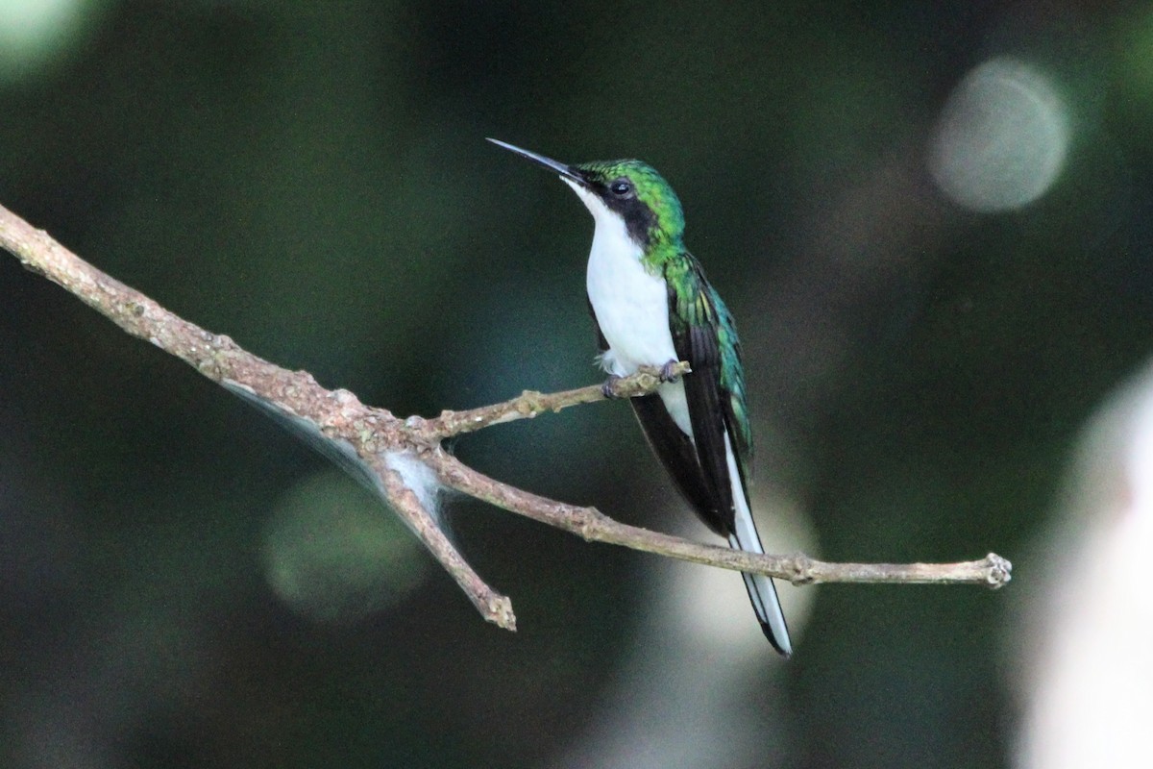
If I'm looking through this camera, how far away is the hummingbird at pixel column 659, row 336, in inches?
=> 12.8 inches
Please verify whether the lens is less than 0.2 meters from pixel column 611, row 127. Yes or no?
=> no
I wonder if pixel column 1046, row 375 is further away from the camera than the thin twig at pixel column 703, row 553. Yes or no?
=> yes
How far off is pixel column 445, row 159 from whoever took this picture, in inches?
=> 17.1 inches
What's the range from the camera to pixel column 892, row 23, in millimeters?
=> 431 millimeters
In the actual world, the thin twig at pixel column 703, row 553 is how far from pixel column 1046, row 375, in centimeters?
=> 19.3 centimeters
